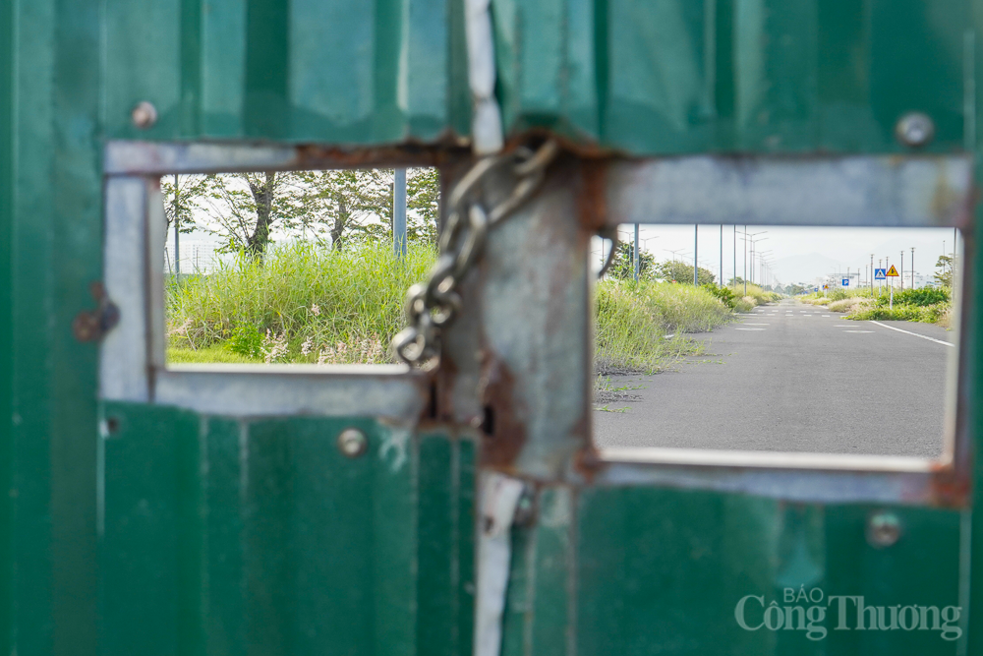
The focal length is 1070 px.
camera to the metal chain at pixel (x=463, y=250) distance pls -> 683 mm
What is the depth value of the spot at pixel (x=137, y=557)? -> 746 mm
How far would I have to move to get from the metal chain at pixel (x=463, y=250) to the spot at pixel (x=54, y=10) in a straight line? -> 338 mm
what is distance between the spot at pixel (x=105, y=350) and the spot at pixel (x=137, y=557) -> 145 mm
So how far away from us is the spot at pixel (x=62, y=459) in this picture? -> 750 mm
